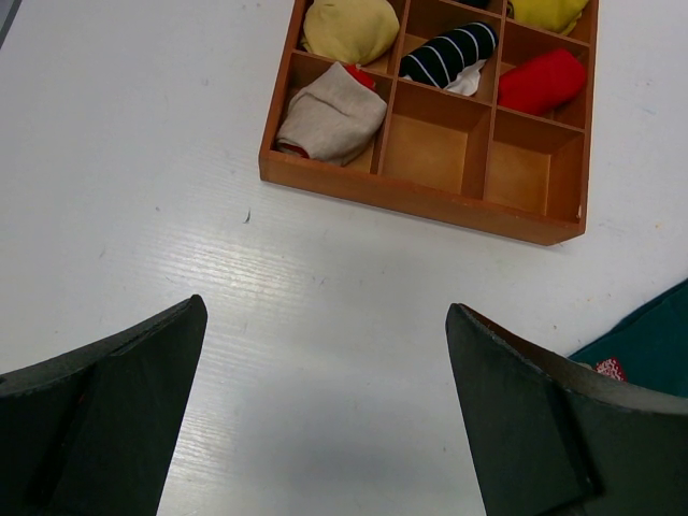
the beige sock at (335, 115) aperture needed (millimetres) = 66
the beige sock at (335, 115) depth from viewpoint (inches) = 12.4
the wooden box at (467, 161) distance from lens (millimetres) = 368
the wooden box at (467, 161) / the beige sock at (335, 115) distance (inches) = 5.0
